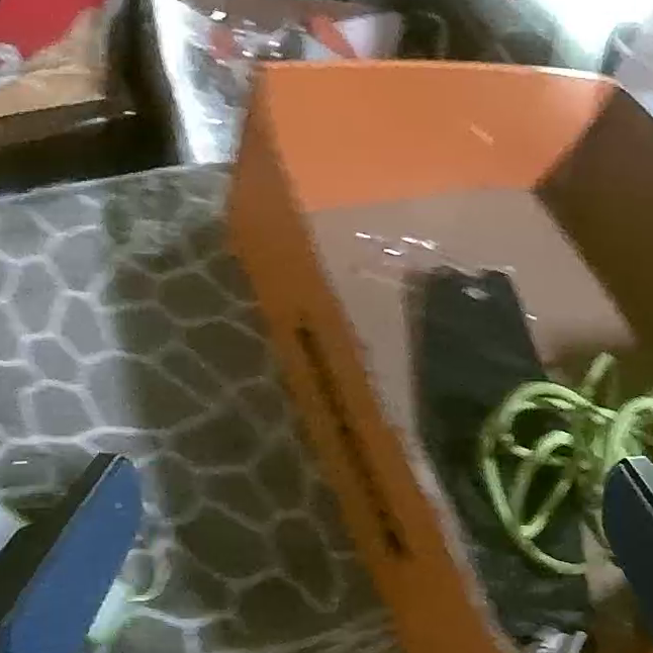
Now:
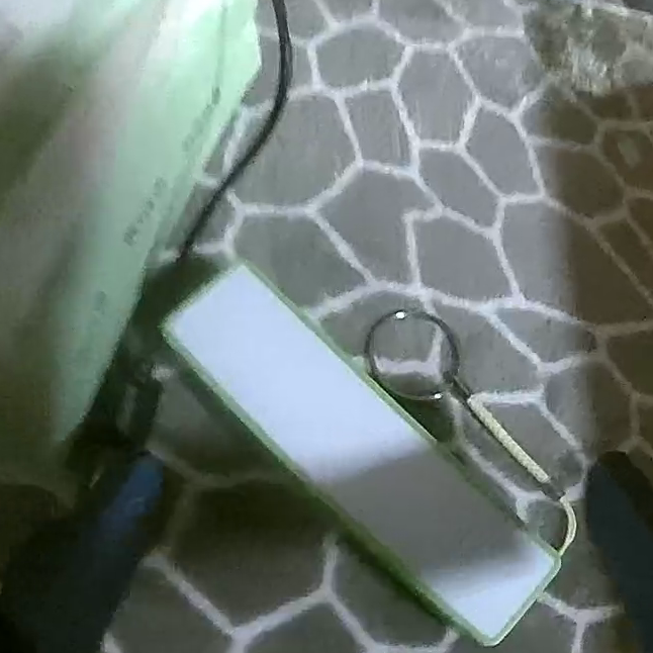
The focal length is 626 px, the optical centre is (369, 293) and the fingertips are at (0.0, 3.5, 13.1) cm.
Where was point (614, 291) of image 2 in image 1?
[172, 402]
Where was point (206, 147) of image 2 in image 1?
out of view
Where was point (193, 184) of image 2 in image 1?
out of view
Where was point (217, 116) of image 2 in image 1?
out of view
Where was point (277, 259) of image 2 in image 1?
out of view
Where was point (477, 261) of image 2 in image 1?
[71, 409]
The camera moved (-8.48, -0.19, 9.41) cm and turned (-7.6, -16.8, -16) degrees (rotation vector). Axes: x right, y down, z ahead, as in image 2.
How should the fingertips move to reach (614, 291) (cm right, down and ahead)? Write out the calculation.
Match in image 1: (172, 402)
Lens distortion: too large to triangulate
Depth by eye ≈ 17.6 cm
Right of the camera ≈ 7.3 cm
Down from the camera ≈ -0.1 cm
Offset = (right, down, depth) − fingertips = (7.3, -0.1, 17.6) − (0.0, 3.5, 13.1) = (7.3, -3.6, 4.5) cm
Between the fingers? no
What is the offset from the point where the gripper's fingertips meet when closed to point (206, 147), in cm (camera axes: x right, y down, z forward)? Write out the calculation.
Match in image 1: out of view, so can't triangulate
Depth by eye ≈ 15.1 cm
Right of the camera ≈ -4.1 cm
Down from the camera ≈ -3.7 cm
Offset = (right, down, depth) − fingertips = (-4.1, -3.7, 15.1) − (0.0, 3.5, 13.1) = (-4.1, -7.2, 2.0) cm
Between the fingers? no
